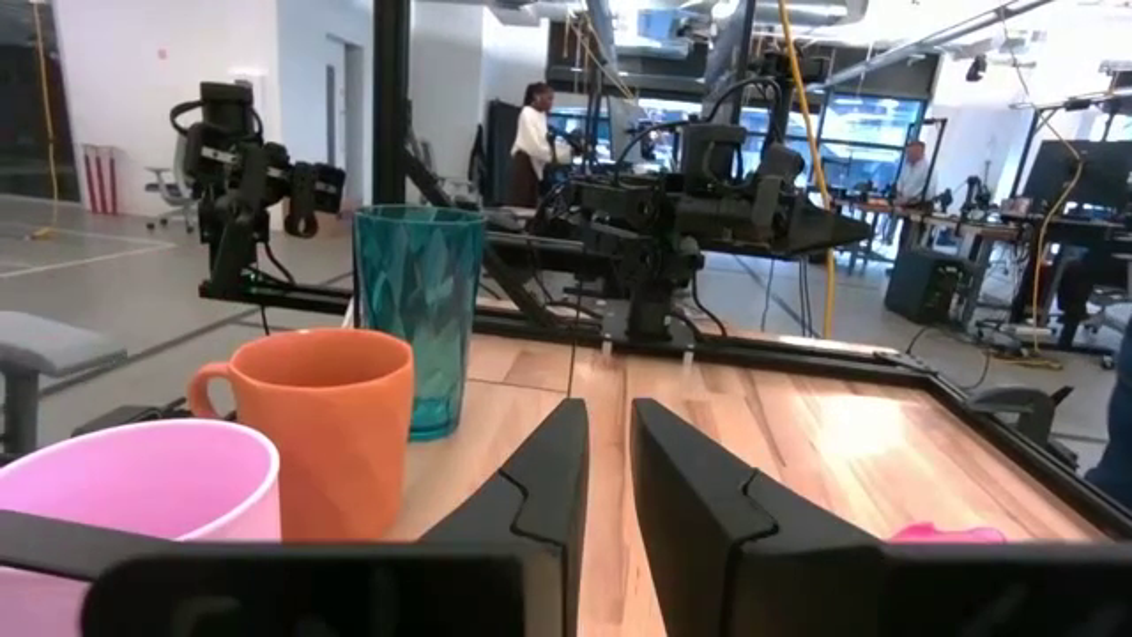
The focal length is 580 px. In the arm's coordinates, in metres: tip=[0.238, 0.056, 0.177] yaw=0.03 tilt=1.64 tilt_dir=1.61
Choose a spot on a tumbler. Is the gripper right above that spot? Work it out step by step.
Tumbler: at (420, 310)
Going straight down, the gripper lands: below the picture
Error right in the picture ≈ -0.099 m
Error up in the picture ≈ 0.268 m
Picture right, in the arm's axes = (cos(yaw), sin(yaw)) = (cos(0.03), sin(0.03)) = (1.000, 0.030)
Picture up, in the arm's axes = (-sin(yaw), cos(yaw)) = (-0.030, 1.000)
Move = error right × picture right + error up × picture up = -0.099 × (1.000, 0.030) + 0.268 × (-0.030, 1.000) = (-0.107, 0.265) m
New position = tip + move = (0.238, 0.056) + (-0.107, 0.265) = (0.131, 0.321) m
Distance to move = √((-0.107)² + 0.265²) = 0.286 m
Lined up (within 0.02 m)? 0.286 ≥ 0.02, so no
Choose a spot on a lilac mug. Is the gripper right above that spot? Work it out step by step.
Lilac mug: at (144, 496)
Going straight down, the gripper lands: below the picture
Error right in the picture ≈ -0.162 m
Error up in the picture ≈ 0.091 m
Picture right, in the arm's axes = (cos(yaw), sin(yaw)) = (cos(0.03), sin(0.03)) = (1.000, 0.030)
Picture up, in the arm's axes = (-sin(yaw), cos(yaw)) = (-0.030, 1.000)
Move = error right × picture right + error up × picture up = -0.162 × (1.000, 0.030) + 0.091 × (-0.030, 1.000) = (-0.165, 0.086) m
New position = tip + move = (0.238, 0.056) + (-0.165, 0.086) = (0.073, 0.142) m
Distance to move = √((-0.165)² + 0.086²) = 0.186 m
Lined up (within 0.02 m)? 0.186 ≥ 0.02, so no
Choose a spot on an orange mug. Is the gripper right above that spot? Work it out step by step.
Orange mug: at (328, 425)
Going straight down, the gripper lands: below the picture
Error right in the picture ≈ -0.107 m
Error up in the picture ≈ 0.132 m
Picture right, in the arm's axes = (cos(yaw), sin(yaw)) = (cos(0.03), sin(0.03)) = (1.000, 0.030)
Picture up, in the arm's axes = (-sin(yaw), cos(yaw)) = (-0.030, 1.000)
Move = error right × picture right + error up × picture up = -0.107 × (1.000, 0.030) + 0.132 × (-0.030, 1.000) = (-0.111, 0.129) m
New position = tip + move = (0.238, 0.056) + (-0.111, 0.129) = (0.127, 0.185) m
Distance to move = √((-0.111)² + 0.129²) = 0.170 m
Lined up (within 0.02 m)? 0.170 ≥ 0.02, so no
